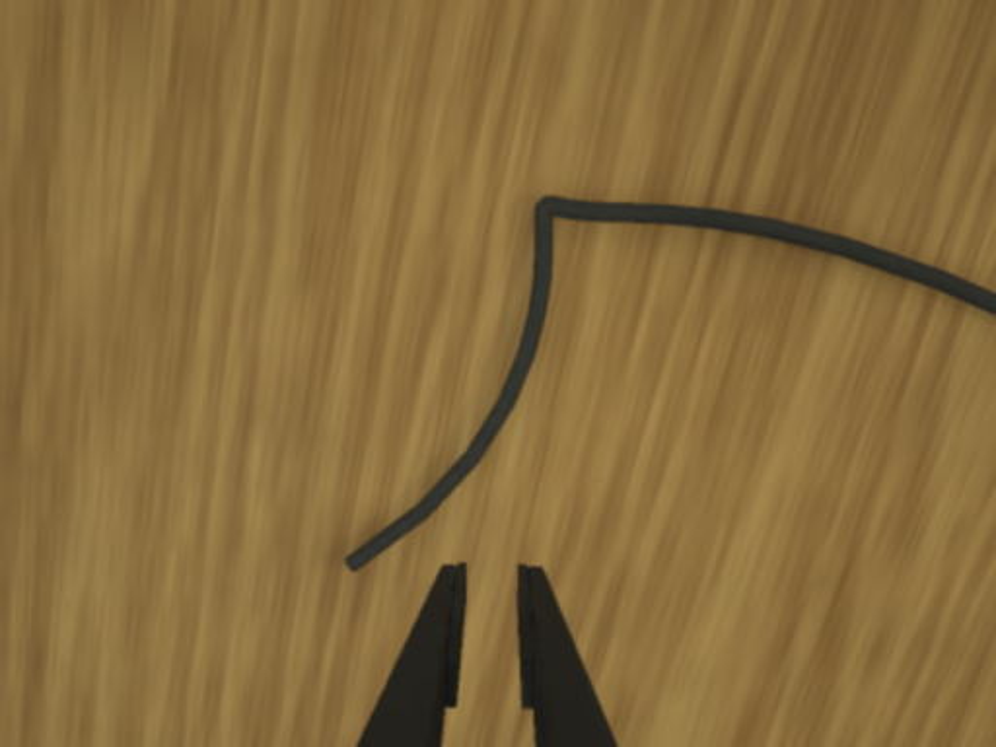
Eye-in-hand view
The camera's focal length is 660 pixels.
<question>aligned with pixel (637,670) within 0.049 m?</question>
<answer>No.</answer>
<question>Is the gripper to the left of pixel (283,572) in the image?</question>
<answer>No.</answer>
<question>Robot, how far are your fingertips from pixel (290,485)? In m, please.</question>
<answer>approx 0.110 m</answer>
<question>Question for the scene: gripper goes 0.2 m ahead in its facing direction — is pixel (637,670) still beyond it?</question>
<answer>No.</answer>
